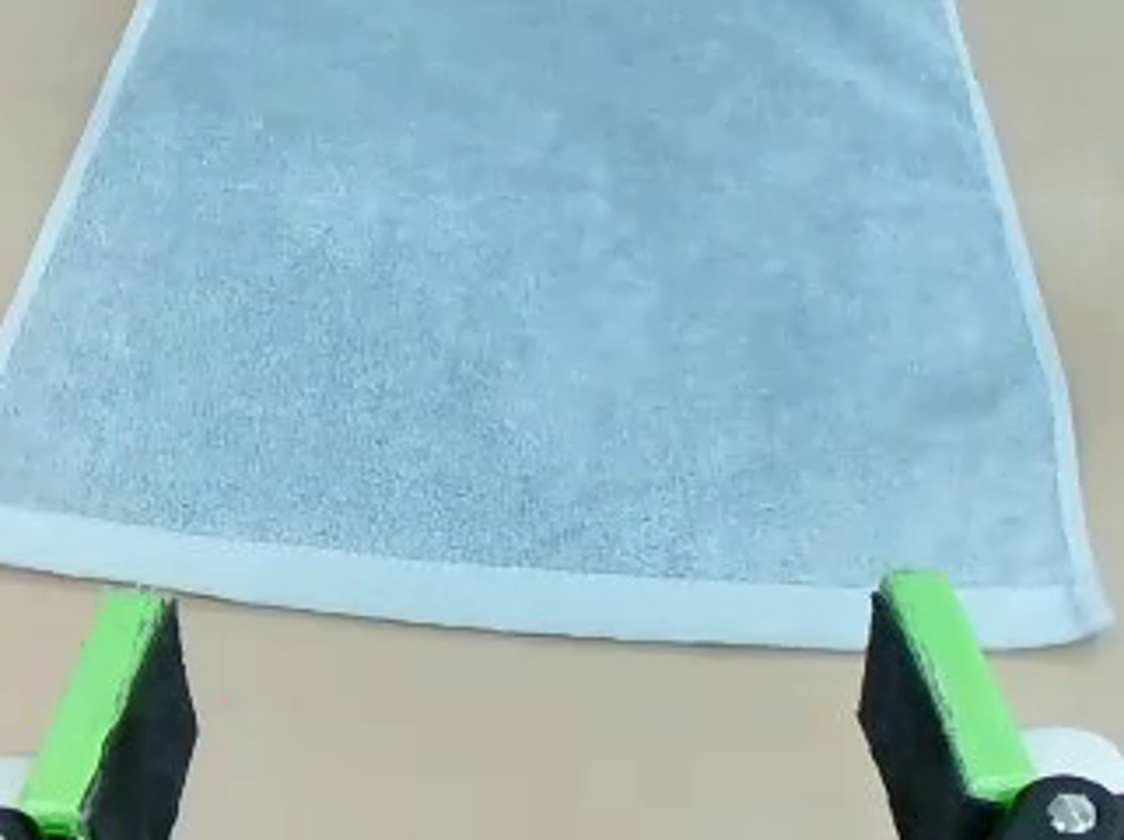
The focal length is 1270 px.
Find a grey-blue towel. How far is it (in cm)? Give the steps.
Pixel: (533, 264)
Edges: (48, 221), (1039, 303)
Size in the image = √((1039 − 48)² + (303 − 221)²) = 994 px
Actual size ≈ 34.3 cm
Distance from the camera = focal length × actual size ÷ size in the image = 1270 × 34.3 ÷ 994 = 43.8 cm
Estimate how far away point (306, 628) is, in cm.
33.1
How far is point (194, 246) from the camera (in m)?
0.416
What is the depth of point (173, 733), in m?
0.132
